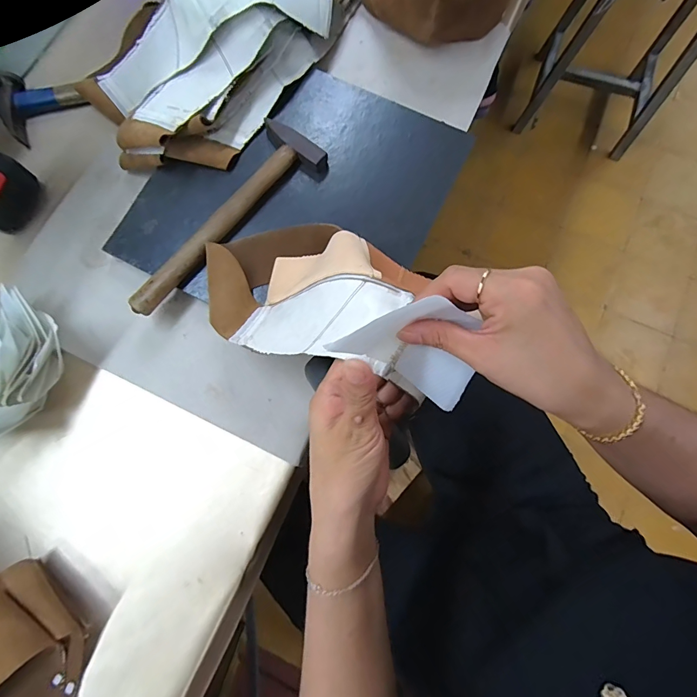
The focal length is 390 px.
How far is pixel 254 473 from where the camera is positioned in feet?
1.29

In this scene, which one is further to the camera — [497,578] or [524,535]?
[524,535]

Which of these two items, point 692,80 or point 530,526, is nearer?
point 530,526

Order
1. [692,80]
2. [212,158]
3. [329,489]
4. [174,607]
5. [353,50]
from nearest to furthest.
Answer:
1. [329,489]
2. [174,607]
3. [212,158]
4. [353,50]
5. [692,80]

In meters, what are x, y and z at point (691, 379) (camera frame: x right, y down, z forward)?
(0.952, 0.080, 1.106)

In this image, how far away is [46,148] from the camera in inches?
17.92

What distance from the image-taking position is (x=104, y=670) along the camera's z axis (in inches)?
14.39

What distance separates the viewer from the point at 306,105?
1.426ft

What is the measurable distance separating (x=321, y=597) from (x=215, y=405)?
21.1 cm

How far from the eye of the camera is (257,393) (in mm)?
408

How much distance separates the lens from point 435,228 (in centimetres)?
115.0

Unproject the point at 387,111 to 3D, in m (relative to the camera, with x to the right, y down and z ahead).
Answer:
(0.045, -0.273, 0.430)

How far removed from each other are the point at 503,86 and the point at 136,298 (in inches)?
62.36

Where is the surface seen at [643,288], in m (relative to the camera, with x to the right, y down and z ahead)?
(0.876, -0.182, 1.163)

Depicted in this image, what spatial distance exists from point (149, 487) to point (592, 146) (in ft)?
4.97

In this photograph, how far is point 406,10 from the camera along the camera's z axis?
415 mm

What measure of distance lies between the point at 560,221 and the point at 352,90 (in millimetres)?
1028

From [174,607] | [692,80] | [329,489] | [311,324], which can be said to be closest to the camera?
[329,489]

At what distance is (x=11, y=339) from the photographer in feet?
1.22

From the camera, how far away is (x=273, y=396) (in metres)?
0.41

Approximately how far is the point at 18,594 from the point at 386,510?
419mm

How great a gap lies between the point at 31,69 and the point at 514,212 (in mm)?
1192

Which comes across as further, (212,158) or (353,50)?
(353,50)
